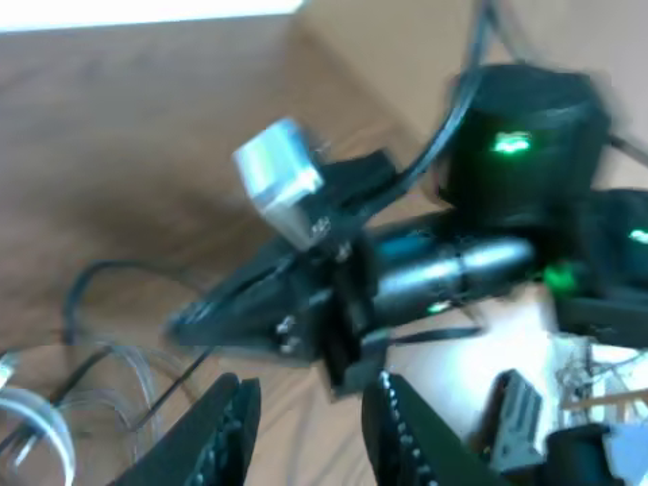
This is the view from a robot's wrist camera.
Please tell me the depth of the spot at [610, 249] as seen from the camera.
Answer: Approx. 21.9 centimetres.
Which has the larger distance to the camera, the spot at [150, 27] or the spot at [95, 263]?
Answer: The spot at [150, 27].
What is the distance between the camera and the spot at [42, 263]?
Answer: Approx. 36.9 centimetres.
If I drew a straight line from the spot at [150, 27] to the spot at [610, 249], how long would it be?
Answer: Approx. 65.6 centimetres.
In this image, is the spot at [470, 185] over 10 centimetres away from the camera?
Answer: Yes.
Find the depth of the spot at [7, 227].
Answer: Approx. 36.9 centimetres.
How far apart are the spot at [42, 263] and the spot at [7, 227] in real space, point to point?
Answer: Approx. 4.5 centimetres.
